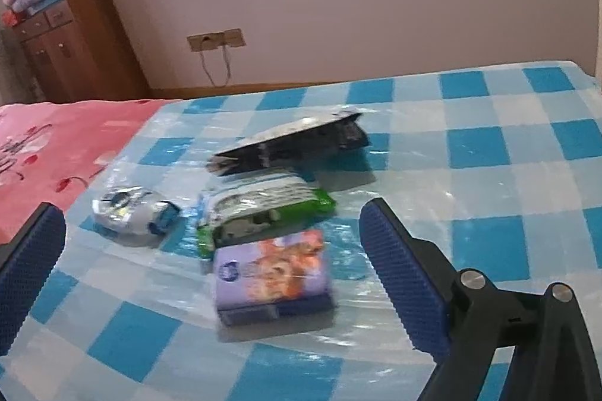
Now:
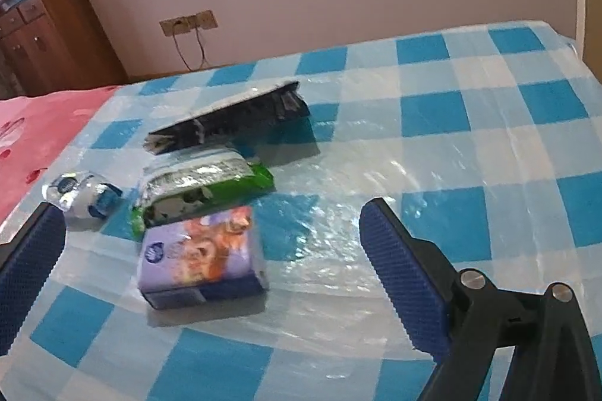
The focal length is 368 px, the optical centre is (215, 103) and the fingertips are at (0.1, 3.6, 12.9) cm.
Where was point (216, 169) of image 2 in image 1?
[282, 193]
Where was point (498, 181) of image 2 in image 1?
[535, 210]
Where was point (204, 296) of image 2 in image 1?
[277, 313]
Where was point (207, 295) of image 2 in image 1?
[281, 312]
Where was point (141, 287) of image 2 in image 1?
[217, 304]
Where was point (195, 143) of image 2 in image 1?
[259, 166]
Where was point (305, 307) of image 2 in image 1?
[372, 321]
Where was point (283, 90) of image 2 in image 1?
[347, 120]
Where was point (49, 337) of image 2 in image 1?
[110, 352]
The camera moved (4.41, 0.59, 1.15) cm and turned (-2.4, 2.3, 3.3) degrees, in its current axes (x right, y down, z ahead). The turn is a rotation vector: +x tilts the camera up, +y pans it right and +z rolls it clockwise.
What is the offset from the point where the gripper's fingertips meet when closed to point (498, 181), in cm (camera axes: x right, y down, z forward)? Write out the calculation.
In image 1: (535, 210)
Lens distortion: too large to triangulate
Depth by eye ≈ 18.1 cm
Right of the camera ≈ 18.3 cm
Down from the camera ≈ 5.1 cm
Offset = (right, down, depth) - fingertips = (18.3, 5.1, 18.1) - (0.1, 3.6, 12.9) = (18.2, 1.5, 5.2) cm
Is that point where the fingertips would close? no
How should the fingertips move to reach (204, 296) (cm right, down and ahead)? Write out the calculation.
In image 1: (277, 313)
Lens distortion: too large to triangulate
Depth by eye ≈ 19.1 cm
Right of the camera ≈ -0.7 cm
Down from the camera ≈ 11.2 cm
Offset = (right, down, depth) - fingertips = (-0.7, 11.2, 19.1) - (0.1, 3.6, 12.9) = (-0.8, 7.6, 6.2) cm
Is that point where the fingertips would close? no
